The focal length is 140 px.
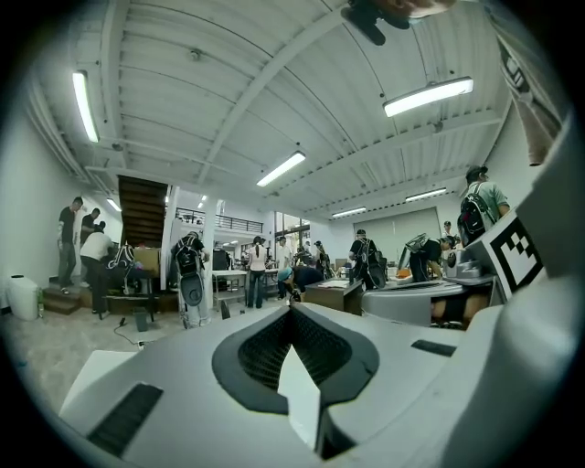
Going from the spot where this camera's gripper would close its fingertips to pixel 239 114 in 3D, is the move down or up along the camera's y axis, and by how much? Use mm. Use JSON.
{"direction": "up", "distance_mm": 1427}

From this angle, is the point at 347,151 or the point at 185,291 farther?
the point at 347,151

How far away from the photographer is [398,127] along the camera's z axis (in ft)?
4.68

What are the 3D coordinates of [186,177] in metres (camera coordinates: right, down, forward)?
(-2.241, -1.164, 2.366)

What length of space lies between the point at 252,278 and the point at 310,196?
8.883ft

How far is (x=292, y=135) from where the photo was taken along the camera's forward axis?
1805 mm

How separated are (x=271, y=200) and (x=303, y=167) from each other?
173.9 cm

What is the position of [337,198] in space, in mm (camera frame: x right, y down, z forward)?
(1410, -1052, 4069)

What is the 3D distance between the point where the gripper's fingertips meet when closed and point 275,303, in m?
3.30

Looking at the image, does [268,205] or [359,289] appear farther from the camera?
[268,205]

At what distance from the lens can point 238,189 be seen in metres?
3.37

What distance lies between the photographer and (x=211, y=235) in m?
2.70

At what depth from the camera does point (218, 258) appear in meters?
3.03

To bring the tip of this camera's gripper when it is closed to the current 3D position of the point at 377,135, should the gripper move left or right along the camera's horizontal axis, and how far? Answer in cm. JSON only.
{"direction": "right", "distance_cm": 131.2}

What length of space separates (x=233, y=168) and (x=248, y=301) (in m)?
2.80

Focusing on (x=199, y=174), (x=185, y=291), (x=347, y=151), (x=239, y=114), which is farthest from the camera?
(x=199, y=174)

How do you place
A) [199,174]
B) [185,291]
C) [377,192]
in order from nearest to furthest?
[185,291]
[199,174]
[377,192]

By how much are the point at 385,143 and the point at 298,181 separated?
189.5 centimetres

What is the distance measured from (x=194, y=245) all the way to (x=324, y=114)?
8.366 ft

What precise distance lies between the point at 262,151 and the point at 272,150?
0.17 m

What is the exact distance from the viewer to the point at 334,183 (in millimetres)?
3189

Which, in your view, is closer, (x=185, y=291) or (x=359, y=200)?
(x=185, y=291)

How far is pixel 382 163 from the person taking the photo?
231.5 cm

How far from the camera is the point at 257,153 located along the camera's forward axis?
2145mm

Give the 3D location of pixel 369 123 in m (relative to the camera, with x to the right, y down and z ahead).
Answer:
(1.098, -1.545, 1.488)

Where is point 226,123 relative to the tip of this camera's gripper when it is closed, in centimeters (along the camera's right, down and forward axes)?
(-84.4, -143.8, 126.4)

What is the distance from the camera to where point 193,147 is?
70.12 inches
